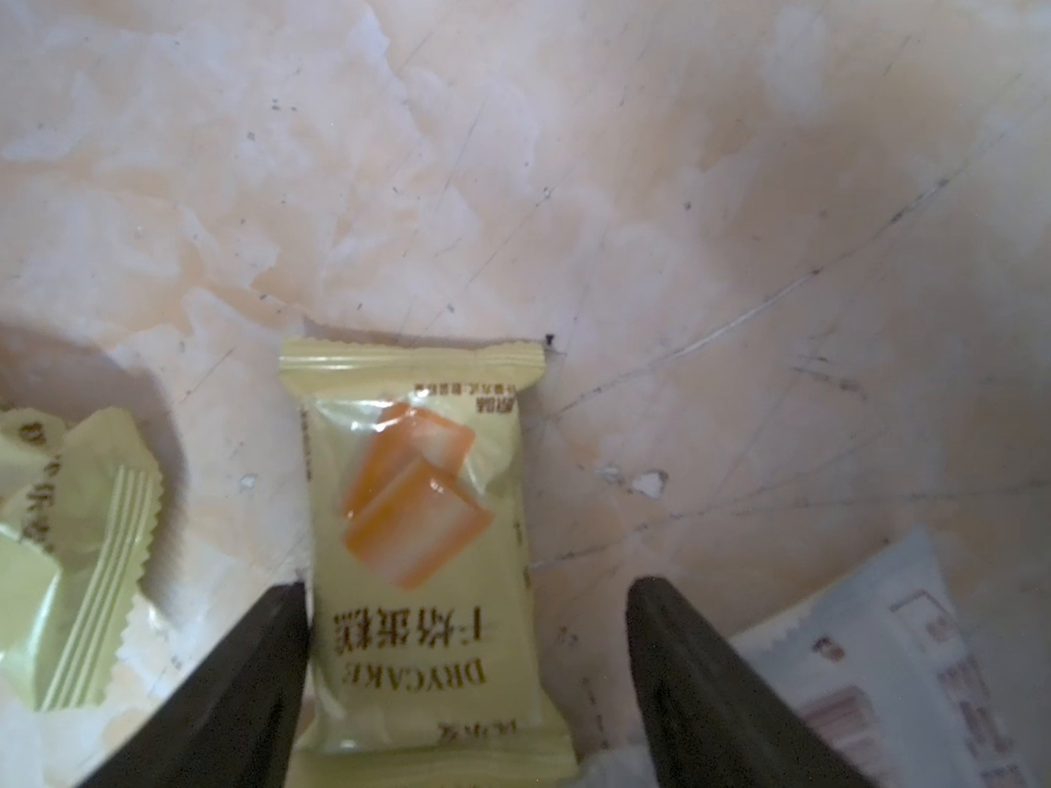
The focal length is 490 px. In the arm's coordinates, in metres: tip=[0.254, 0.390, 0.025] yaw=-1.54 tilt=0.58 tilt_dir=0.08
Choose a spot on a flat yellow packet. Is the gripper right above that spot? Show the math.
Flat yellow packet: at (416, 519)
Going straight down, the gripper lands at: (464, 621)
Offset right in the image ≈ -0.008 m
Offset up in the image ≈ 0.020 m
Image right, in the arm's axes = (cos(yaw), sin(yaw)) = (cos(-1.54), sin(-1.54)) = (0.031, -1.000)
Image up, in the arm's axes = (-sin(yaw), cos(yaw)) = (1.000, 0.031)
Move = offset right * image right + offset up * image up = -0.008 * (0.031, -1.000) + 0.020 * (1.000, 0.031) = (0.020, 0.009) m
New position = tip + move = (0.254, 0.390) + (0.020, 0.009) = (0.274, 0.399) m
Distance to move = sqrt(0.020^2 + 0.009^2) = 0.022 m
Lined up (within 0.02 m)? 0.022 >= 0.02, so no
